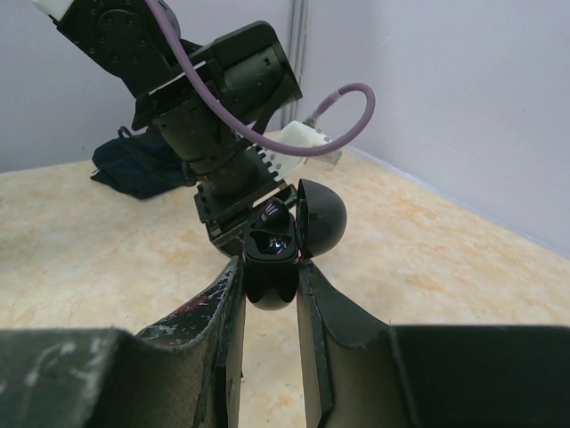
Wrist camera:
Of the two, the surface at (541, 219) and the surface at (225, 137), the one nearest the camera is the surface at (225, 137).
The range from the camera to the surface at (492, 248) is twenty-one inches.
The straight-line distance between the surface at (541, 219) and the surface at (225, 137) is twenty-one inches.
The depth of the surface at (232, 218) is thirteen inches.
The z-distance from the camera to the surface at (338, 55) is thirty-two inches.
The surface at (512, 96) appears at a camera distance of twenty-one inches.
